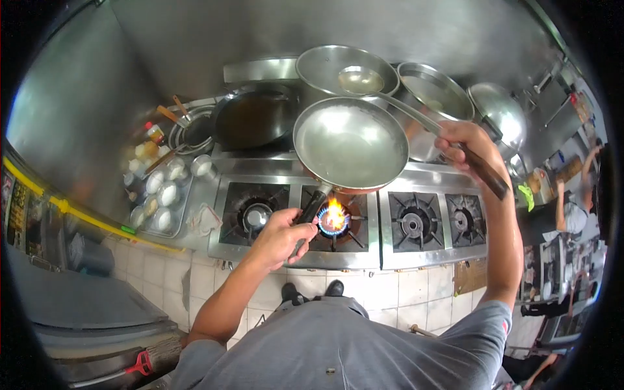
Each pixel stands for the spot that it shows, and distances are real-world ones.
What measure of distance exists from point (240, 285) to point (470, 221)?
1.24 meters

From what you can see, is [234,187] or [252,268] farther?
[234,187]

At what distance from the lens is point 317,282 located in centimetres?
140.7

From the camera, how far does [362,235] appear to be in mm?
840

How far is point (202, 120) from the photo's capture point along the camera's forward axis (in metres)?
0.96

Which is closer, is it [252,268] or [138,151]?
[252,268]

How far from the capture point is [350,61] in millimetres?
590

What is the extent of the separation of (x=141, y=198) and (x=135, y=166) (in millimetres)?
171

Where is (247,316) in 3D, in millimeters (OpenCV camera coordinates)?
(-471, 959, 1306)

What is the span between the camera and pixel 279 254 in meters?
0.29

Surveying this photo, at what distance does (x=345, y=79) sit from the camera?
1.572 feet

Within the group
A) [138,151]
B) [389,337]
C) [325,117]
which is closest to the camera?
[389,337]

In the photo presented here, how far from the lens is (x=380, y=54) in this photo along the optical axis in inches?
28.17

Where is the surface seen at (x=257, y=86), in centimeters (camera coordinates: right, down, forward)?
(-24.0, -51.1, 83.5)

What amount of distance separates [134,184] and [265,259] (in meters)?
0.92

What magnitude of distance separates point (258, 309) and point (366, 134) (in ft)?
4.67

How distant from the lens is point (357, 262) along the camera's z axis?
828 mm

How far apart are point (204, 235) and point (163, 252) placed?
119.2 cm

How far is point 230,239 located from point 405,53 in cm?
122.1

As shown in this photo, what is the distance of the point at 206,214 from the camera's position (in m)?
0.83

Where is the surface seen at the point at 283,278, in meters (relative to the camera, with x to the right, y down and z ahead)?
(-0.188, 0.633, 1.411)

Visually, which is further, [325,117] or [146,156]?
[146,156]

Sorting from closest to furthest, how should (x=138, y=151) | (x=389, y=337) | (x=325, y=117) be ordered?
1. (x=389, y=337)
2. (x=325, y=117)
3. (x=138, y=151)
